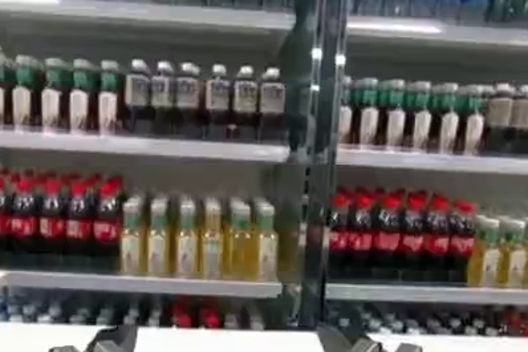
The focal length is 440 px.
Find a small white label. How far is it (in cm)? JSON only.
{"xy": [77, 96], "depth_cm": 113.3}
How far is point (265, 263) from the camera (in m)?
1.178
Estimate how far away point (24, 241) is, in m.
1.143
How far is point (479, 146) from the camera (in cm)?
121.6
